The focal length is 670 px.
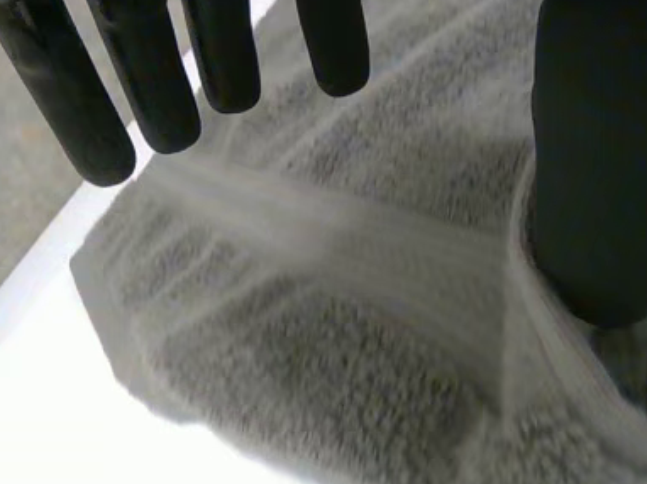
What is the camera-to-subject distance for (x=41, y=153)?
59.9cm

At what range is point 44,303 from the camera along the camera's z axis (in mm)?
491

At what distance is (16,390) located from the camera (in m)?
0.424

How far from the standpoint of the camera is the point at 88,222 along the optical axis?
1.789ft

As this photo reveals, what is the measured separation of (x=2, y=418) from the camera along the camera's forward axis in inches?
16.18
